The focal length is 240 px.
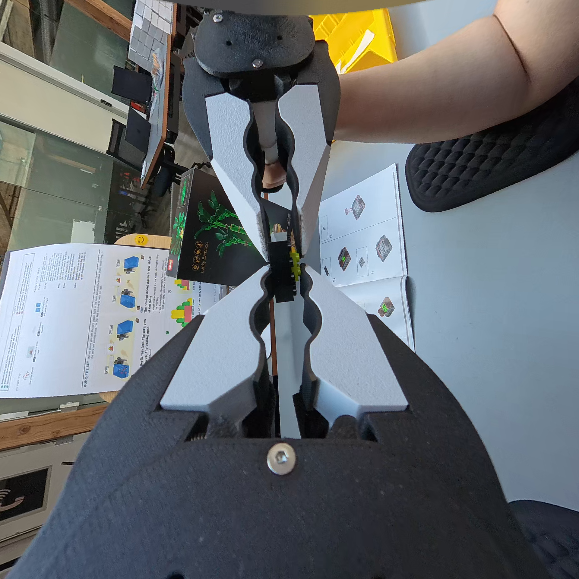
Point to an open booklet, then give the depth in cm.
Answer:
(363, 238), 44.8 cm

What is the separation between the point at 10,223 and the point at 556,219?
4.874 meters

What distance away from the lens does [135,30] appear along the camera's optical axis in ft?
7.311

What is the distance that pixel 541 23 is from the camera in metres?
0.211

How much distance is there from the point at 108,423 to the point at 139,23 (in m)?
3.499

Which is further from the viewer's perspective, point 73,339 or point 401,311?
point 73,339

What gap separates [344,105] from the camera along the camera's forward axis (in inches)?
9.61

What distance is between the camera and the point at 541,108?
0.272m

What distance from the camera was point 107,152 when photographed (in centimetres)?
291.0

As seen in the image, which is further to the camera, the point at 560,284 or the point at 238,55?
the point at 560,284

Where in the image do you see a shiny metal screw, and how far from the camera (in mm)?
(281,458), 52 mm

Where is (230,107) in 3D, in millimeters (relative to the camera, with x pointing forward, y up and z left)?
(140, 105, 34)

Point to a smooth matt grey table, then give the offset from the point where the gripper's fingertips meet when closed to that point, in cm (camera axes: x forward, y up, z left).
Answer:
(485,344), offset (14.9, -8.3, -24.4)

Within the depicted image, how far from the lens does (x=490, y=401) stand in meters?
0.293

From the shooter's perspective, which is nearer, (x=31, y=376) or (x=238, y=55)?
(x=238, y=55)

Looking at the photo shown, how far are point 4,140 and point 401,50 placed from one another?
5.059 meters

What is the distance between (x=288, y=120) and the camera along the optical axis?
0.138 meters

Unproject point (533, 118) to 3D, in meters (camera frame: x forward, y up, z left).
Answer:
(0.276, 0.194, -0.277)

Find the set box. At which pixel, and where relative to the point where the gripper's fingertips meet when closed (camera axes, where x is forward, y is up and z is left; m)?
(216, 232), offset (0.293, 0.091, 0.134)

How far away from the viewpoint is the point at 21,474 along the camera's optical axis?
9.687 ft

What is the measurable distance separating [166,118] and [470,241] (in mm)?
2440

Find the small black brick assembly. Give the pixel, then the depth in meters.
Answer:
(283,272), 0.130 meters
